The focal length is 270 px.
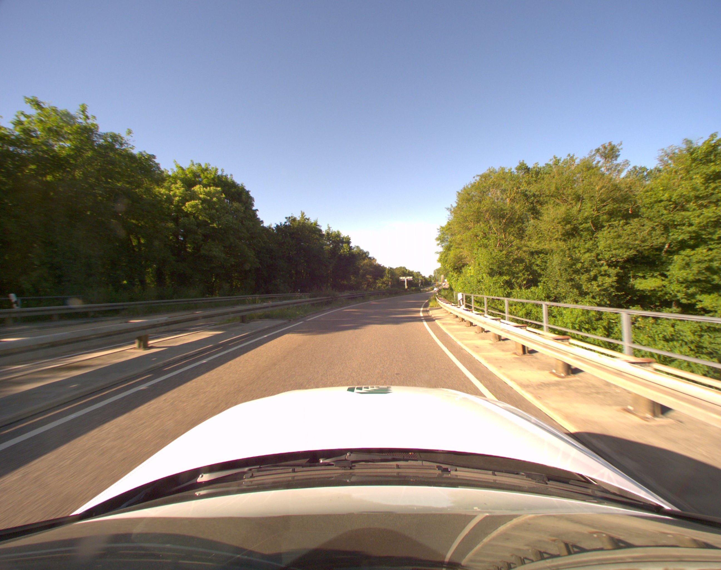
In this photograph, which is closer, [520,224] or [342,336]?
[342,336]

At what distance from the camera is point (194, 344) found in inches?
256

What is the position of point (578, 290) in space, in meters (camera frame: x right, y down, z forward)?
(9.85, 0.33, 12.50)

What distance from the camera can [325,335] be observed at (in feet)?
26.7

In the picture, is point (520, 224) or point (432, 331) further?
point (520, 224)

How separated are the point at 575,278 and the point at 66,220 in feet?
84.5

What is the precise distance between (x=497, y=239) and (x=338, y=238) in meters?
36.4

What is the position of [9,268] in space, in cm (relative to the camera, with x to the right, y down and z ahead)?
(-1738, -69, 1315)

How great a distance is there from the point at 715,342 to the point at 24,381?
2273cm

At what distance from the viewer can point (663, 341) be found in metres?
10.3

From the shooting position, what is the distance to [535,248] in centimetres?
1599

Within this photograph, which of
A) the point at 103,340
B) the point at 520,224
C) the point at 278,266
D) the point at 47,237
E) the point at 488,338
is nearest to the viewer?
the point at 103,340

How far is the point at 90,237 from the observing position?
632 inches

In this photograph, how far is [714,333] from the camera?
1279 centimetres

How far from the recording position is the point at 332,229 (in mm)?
53168

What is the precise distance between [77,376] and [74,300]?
42.4 ft

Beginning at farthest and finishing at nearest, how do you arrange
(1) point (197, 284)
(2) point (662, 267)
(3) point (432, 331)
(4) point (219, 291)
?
(4) point (219, 291) → (1) point (197, 284) → (2) point (662, 267) → (3) point (432, 331)

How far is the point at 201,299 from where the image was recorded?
62.2 ft

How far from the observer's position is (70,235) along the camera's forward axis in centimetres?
1365

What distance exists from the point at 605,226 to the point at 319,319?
1452 cm

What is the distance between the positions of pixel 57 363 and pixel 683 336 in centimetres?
1935

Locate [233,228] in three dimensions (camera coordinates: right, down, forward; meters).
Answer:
(-11.20, -4.60, 22.90)
